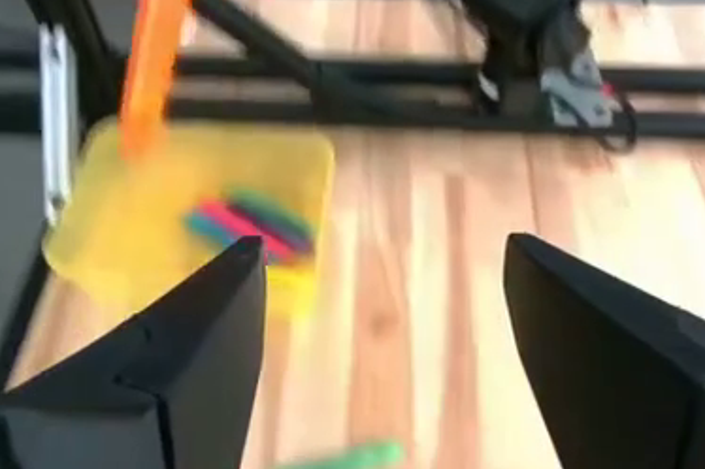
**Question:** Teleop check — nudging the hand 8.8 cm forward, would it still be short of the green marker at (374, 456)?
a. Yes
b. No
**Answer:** a

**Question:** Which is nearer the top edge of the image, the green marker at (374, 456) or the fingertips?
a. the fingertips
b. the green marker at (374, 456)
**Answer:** a

